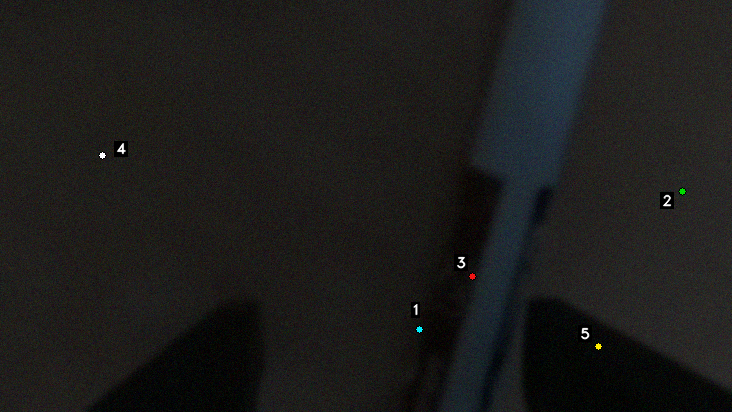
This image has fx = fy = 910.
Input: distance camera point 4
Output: I'd estimate 93 millimeters.
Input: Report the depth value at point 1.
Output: It's 108 millimeters away.
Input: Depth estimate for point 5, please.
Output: Roughly 93 millimeters from the viewpoint.
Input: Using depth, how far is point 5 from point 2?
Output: ~26 millimeters
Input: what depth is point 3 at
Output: That's 101 millimeters.
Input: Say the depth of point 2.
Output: The depth is 109 millimeters.
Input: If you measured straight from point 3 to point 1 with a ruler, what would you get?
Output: About 11 millimeters.
